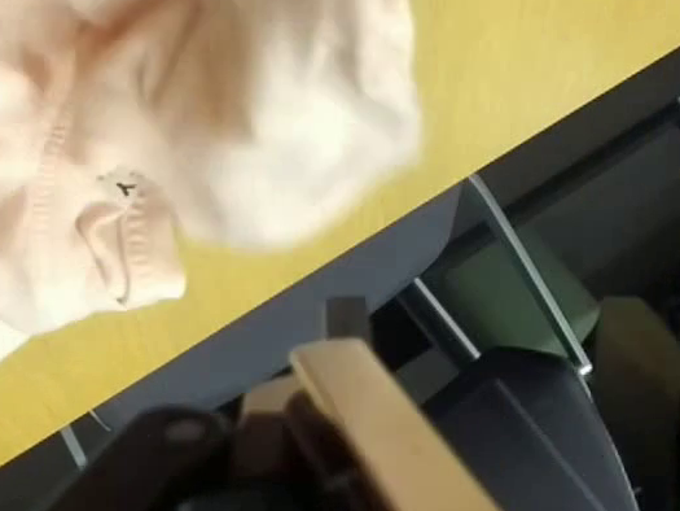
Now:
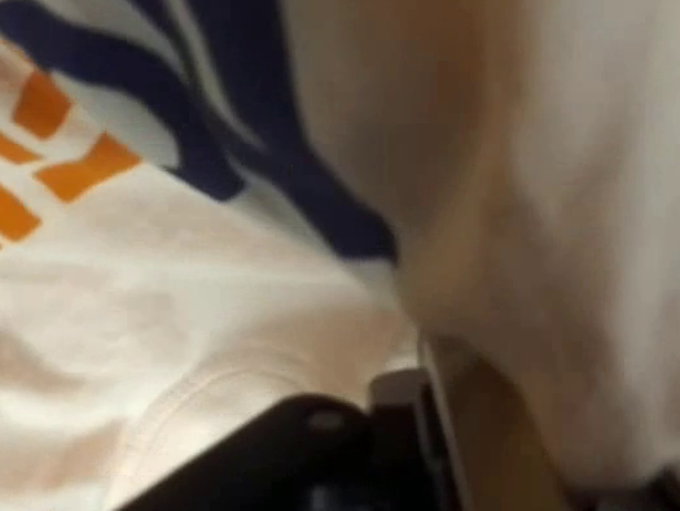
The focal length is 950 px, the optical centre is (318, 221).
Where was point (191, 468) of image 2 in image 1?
on the gripper
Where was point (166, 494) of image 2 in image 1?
on the gripper
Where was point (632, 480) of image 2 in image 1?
on the gripper
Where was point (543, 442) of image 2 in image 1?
on the gripper
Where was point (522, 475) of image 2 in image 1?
on the gripper
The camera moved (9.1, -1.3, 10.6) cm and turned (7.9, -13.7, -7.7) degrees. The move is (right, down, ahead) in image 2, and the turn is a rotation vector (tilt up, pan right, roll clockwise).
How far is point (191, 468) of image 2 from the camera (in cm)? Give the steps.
Match in image 1: it moves with the camera, so can't triangulate
Estimated depth ≈ 10.7 cm
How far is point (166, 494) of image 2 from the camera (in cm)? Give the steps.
Match in image 1: it moves with the camera, so can't triangulate
Estimated depth ≈ 10.2 cm
